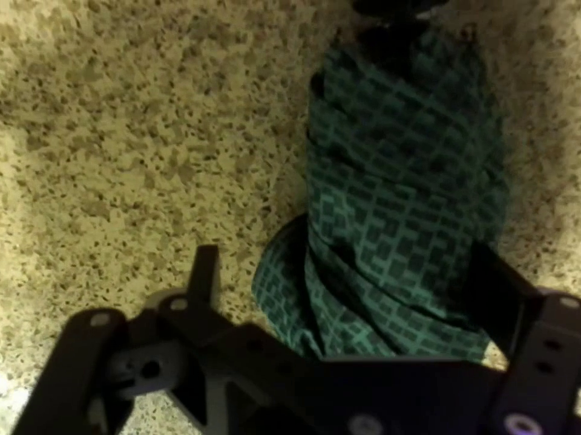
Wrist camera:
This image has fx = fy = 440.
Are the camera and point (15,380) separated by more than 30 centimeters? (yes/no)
no
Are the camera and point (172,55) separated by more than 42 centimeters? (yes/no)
no
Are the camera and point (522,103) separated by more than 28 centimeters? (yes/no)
no
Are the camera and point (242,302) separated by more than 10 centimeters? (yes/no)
yes
